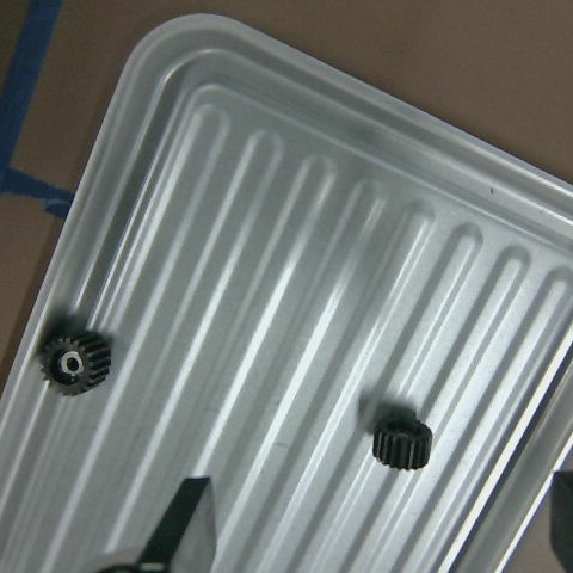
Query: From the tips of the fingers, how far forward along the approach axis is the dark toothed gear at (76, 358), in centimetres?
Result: 4.0 cm forward.
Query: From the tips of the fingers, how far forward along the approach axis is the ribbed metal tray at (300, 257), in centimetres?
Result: 5.1 cm forward.
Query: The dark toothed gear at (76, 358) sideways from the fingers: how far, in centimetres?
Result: Just about 10.5 cm left.
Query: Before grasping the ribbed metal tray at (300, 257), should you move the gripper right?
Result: No
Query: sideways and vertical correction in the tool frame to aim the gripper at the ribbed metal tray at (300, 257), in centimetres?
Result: Go 2.6 cm left and 6.3 cm up.
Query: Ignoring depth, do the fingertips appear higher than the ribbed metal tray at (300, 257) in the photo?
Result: No.
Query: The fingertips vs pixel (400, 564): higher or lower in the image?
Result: The fingertips are higher in the image.
